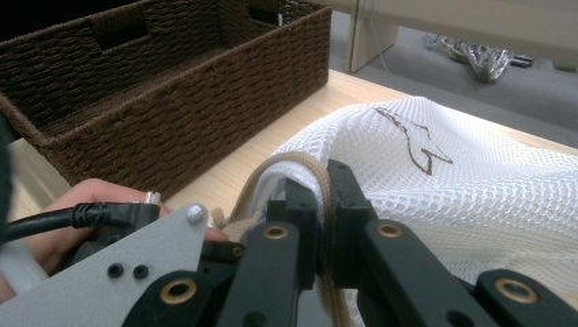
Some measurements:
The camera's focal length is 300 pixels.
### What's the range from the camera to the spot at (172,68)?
Approximately 52.6 centimetres.

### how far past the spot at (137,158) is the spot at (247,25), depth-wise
25.1 centimetres, approximately.

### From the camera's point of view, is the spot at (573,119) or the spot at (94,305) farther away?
The farther one is the spot at (573,119).

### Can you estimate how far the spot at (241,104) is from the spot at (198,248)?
About 27.3 centimetres, straight-line.

